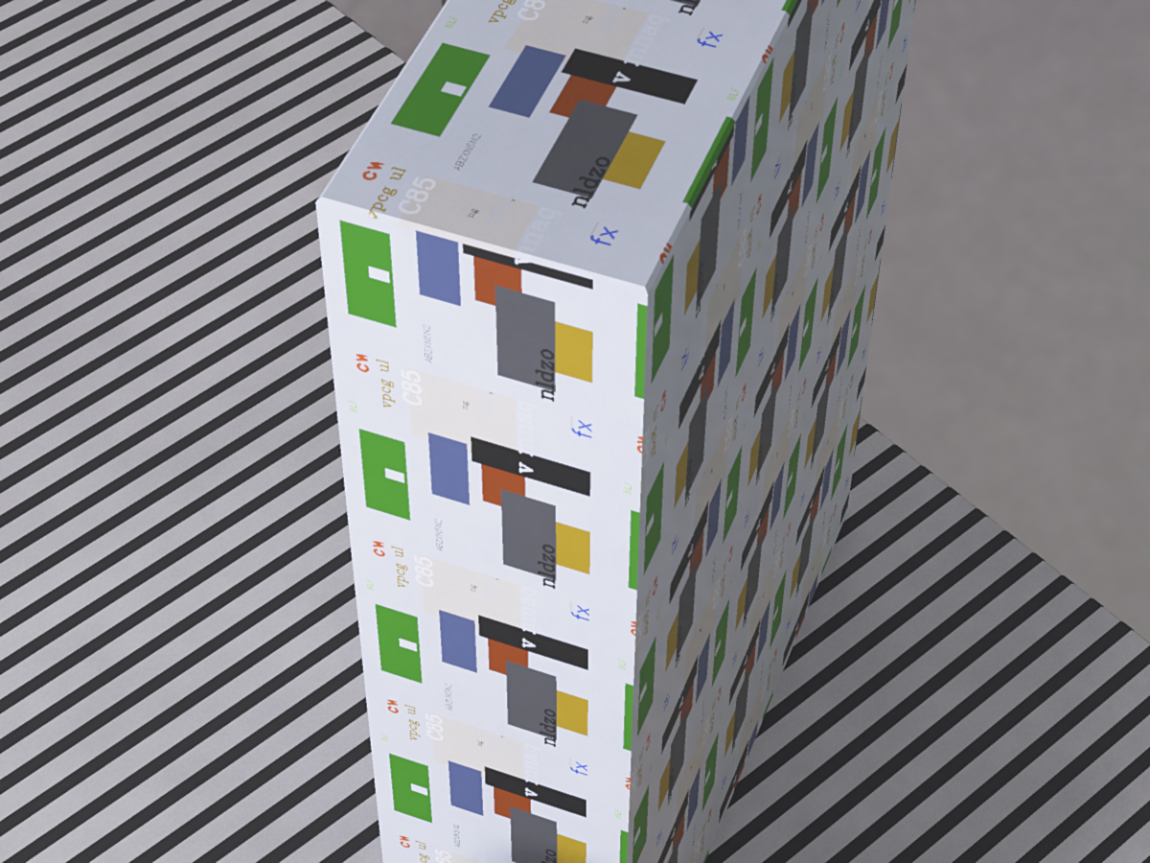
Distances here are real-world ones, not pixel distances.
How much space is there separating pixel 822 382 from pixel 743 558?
6.2cm

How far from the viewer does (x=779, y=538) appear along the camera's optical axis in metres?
0.63

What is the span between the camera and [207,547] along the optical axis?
0.73m

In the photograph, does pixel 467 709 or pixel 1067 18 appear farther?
pixel 1067 18

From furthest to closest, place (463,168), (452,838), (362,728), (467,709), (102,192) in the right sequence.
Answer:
1. (102,192)
2. (362,728)
3. (452,838)
4. (467,709)
5. (463,168)

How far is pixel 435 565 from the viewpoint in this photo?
49.5cm

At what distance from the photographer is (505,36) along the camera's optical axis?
45.7 cm

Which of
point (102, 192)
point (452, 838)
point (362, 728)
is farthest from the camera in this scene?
point (102, 192)

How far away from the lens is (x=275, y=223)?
0.82 metres

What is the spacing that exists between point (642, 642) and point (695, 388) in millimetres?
54

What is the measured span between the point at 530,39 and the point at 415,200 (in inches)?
1.81

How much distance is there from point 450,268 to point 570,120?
0.04 meters

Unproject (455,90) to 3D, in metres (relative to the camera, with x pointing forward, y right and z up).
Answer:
(0.448, -0.021, 0.060)

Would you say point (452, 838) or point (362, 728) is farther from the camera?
point (362, 728)

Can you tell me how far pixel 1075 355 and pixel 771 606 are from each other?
42.97 inches

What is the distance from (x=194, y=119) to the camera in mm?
854

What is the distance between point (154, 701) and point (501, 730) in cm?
19.6

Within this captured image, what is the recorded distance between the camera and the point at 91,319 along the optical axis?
0.79 m

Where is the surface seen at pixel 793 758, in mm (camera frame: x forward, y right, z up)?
(687, 59, -89)

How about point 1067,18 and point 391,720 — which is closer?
point 391,720

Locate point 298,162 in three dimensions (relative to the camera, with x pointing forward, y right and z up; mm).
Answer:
(840, -92, 89)

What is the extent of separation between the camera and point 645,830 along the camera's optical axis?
0.56 metres

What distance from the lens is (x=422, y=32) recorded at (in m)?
1.91
